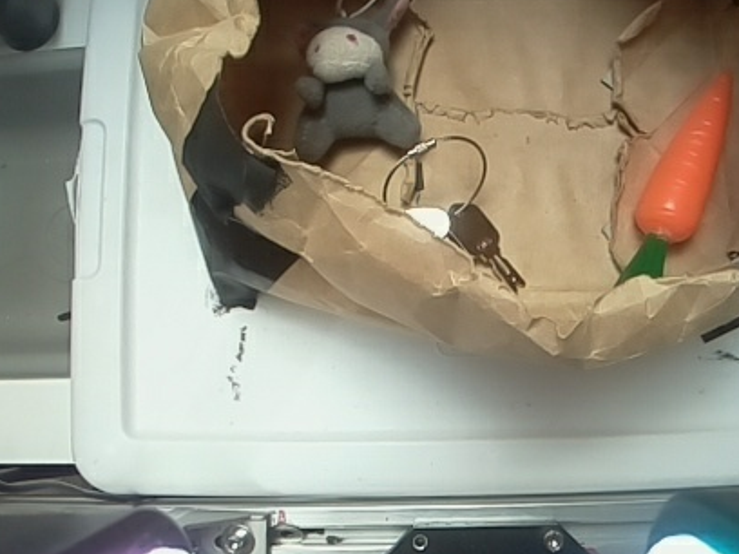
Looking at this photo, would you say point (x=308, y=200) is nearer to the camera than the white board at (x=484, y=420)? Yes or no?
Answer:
Yes.
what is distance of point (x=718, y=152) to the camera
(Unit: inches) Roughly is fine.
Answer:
11 in.
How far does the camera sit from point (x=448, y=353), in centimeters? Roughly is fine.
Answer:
28 cm.
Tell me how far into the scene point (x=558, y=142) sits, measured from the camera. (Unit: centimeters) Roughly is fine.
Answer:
30 cm.
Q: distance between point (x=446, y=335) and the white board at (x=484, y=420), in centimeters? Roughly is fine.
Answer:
10 cm.
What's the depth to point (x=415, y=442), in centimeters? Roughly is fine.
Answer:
28 cm.
